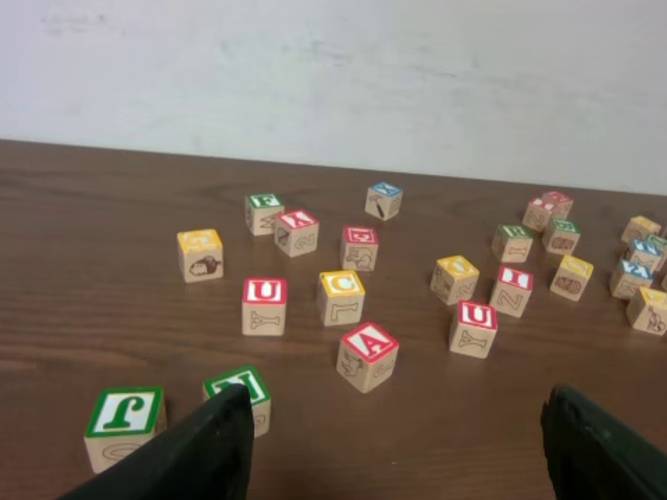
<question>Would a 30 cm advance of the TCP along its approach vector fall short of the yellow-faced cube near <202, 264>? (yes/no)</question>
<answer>No.</answer>
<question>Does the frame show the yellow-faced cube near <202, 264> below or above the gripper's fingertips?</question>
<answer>Above.</answer>
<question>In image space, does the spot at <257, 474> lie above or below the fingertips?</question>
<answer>Below.</answer>
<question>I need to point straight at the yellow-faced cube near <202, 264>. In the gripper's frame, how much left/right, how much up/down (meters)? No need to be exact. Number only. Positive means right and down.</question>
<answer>[-0.15, 0.10]</answer>
